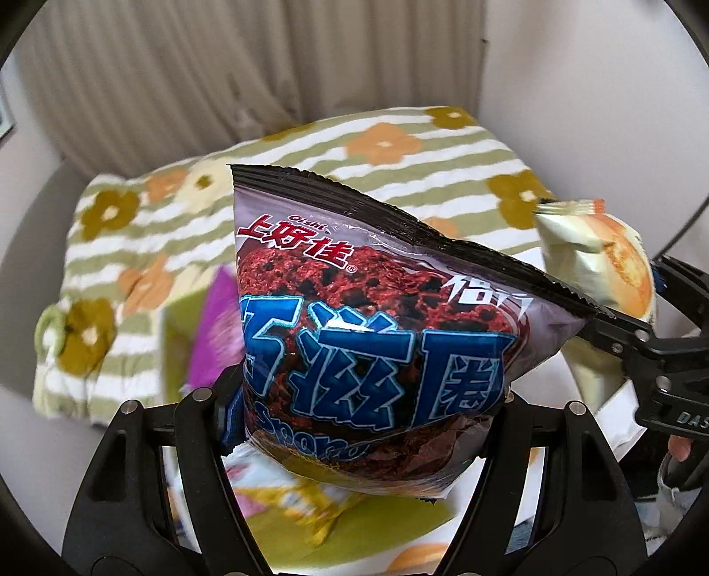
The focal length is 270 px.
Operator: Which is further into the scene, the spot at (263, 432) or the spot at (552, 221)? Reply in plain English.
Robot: The spot at (552, 221) lies farther out.
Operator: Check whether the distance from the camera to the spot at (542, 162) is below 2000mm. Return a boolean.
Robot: true
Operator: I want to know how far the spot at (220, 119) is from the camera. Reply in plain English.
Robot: Roughly 1002mm from the viewpoint.
